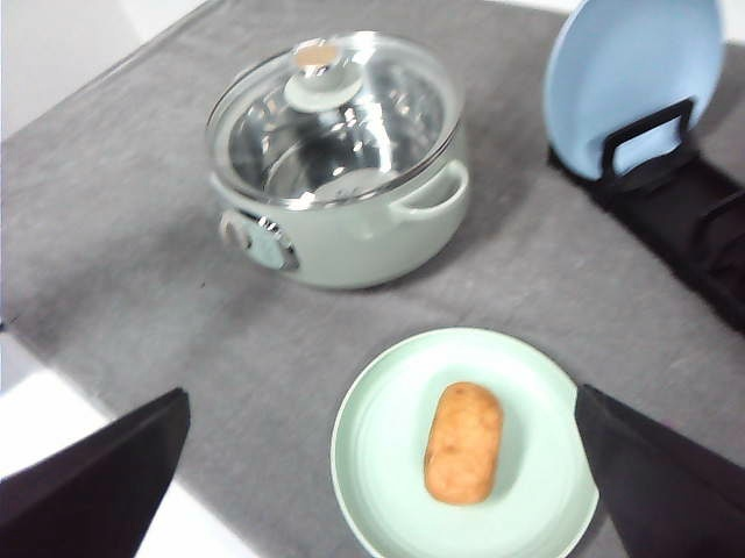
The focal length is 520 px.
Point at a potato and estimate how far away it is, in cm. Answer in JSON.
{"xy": [461, 453], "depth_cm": 36.5}
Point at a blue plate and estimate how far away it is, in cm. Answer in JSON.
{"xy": [630, 58], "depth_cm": 50.5}
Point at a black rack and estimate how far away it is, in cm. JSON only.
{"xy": [683, 208], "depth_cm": 51.3}
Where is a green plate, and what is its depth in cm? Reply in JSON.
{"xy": [539, 508], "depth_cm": 38.1}
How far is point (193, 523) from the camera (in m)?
0.420
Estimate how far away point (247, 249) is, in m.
0.495
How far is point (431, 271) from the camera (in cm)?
52.6
